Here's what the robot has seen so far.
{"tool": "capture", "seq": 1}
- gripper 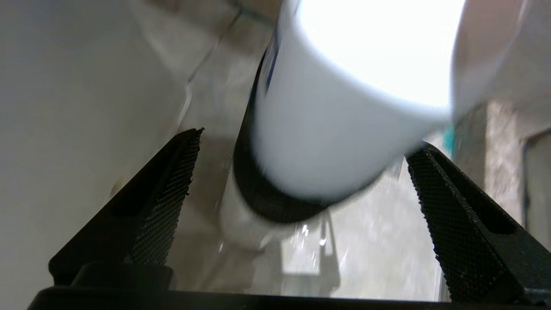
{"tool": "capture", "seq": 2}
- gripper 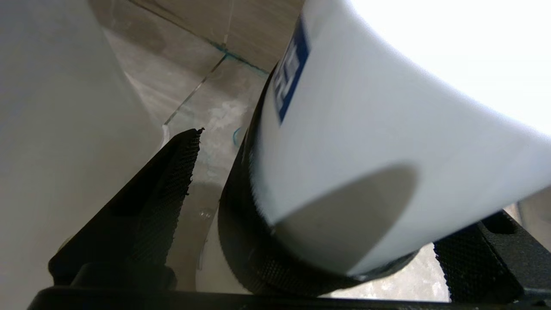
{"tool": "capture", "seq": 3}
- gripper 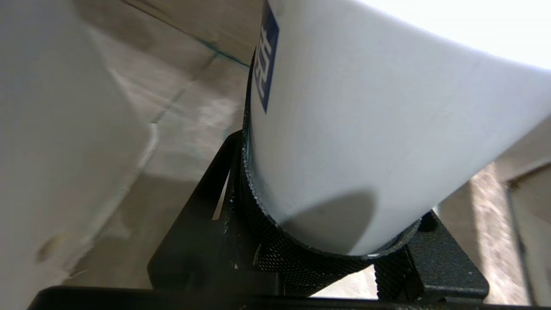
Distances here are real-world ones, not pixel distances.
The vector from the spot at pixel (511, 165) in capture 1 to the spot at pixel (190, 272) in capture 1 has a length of 35.5 cm.
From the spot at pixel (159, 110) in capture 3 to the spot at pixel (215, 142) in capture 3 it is 6.9 cm.
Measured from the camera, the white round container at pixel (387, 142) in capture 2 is 4.9 cm away.
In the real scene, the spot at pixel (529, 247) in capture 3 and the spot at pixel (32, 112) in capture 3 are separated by 40.5 cm, point to point.
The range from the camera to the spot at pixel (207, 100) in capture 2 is 31.9 cm.
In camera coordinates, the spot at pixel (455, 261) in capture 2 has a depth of 8.3 cm.
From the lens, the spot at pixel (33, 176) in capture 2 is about 13.6 cm away.
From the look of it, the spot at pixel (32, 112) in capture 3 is 12.9 cm from the camera.
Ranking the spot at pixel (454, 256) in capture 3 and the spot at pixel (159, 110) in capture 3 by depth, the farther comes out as the spot at pixel (159, 110) in capture 3.
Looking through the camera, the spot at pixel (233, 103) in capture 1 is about 31.6 cm away.
